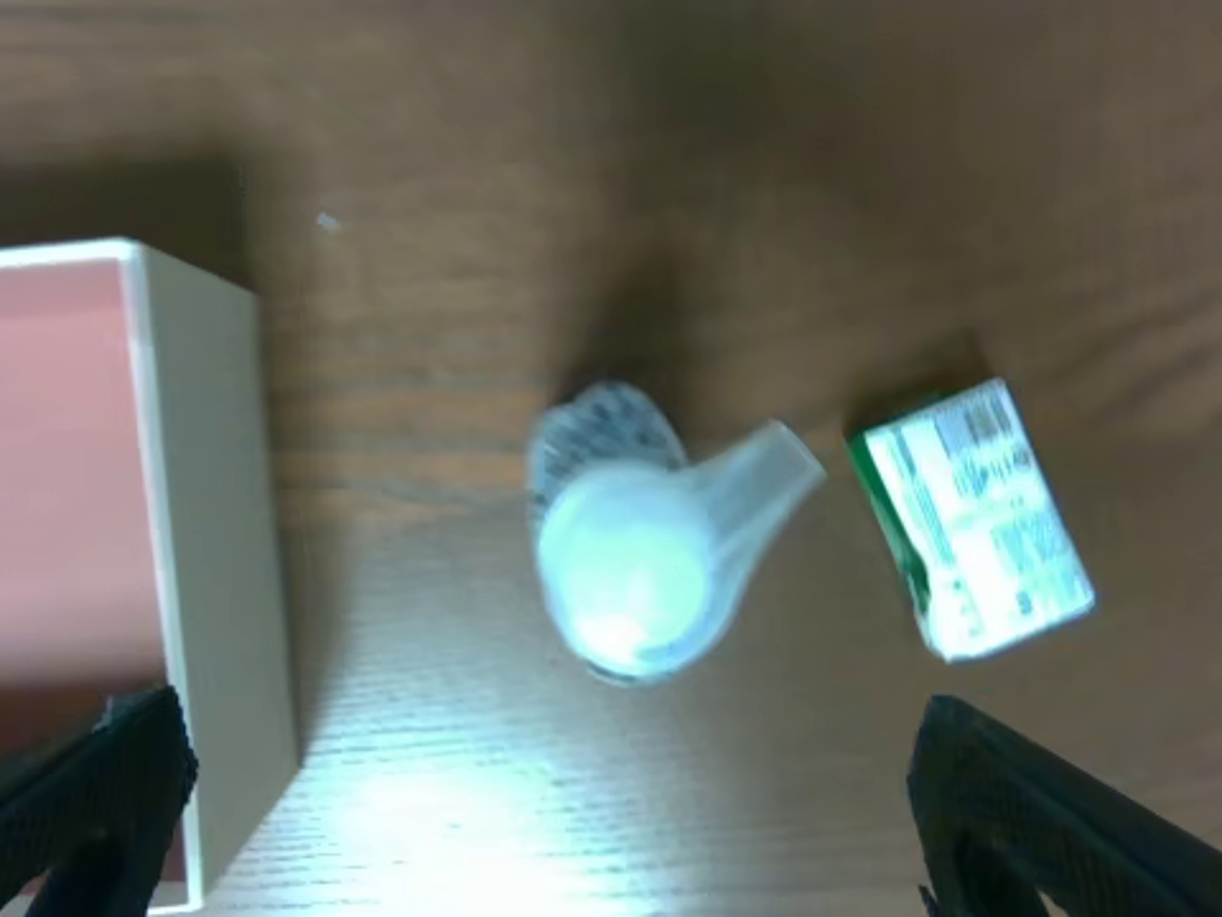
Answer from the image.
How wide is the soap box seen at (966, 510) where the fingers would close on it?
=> 2.2 in.
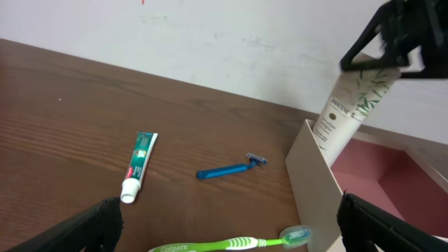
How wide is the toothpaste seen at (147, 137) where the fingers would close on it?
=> 0.8 in.
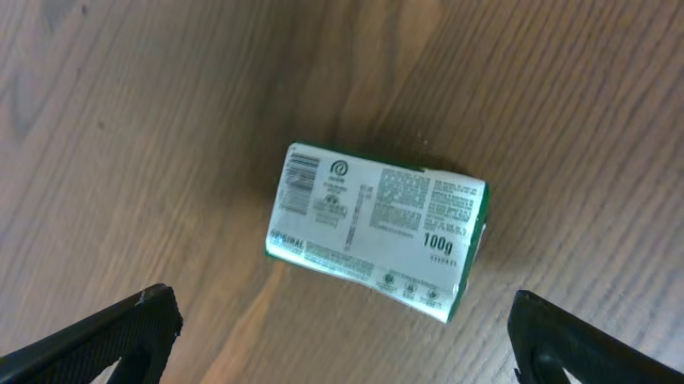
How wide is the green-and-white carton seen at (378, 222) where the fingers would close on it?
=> 1.9 in.
